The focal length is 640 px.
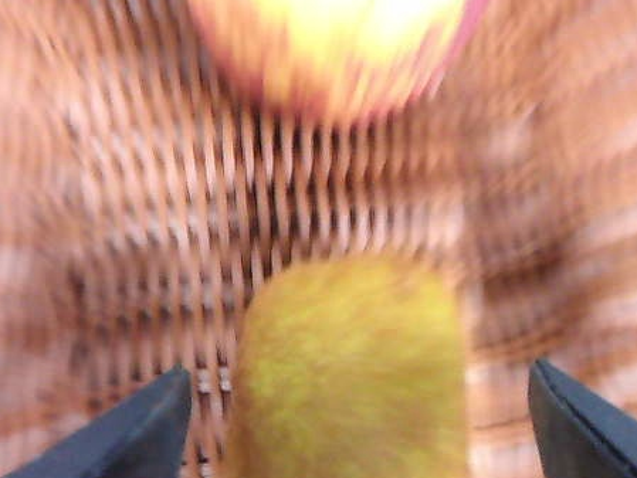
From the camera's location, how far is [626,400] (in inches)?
6.38

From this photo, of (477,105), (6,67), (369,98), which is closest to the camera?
(369,98)

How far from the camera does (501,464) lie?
17.1 cm

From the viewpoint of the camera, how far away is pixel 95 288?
0.17 meters

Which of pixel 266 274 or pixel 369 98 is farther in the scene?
pixel 266 274

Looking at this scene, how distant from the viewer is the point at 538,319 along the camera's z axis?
178 mm

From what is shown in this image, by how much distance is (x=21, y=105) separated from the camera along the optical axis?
6.49 inches

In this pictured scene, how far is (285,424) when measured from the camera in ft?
0.41

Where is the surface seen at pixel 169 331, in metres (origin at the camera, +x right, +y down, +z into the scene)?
(-0.039, 0.024, 0.172)

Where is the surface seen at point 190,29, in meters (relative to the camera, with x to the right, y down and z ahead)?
(-0.035, -0.058, 0.181)

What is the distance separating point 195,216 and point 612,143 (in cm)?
11.1

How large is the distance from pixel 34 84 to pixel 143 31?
3.2cm

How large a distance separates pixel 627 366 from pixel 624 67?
7.6 cm

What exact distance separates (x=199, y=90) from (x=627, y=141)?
0.11 metres

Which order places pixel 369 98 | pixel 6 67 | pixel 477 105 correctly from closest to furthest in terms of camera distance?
1. pixel 369 98
2. pixel 6 67
3. pixel 477 105

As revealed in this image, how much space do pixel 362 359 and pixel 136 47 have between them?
0.11 m

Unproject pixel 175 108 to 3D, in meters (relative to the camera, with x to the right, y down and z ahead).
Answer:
(-0.039, -0.036, 0.179)

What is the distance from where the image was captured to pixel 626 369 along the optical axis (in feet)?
0.53

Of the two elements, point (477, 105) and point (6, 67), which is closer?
point (6, 67)

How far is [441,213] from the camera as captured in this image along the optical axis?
18.0cm

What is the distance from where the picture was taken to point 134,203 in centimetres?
17.6

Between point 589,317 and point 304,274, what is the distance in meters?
0.08
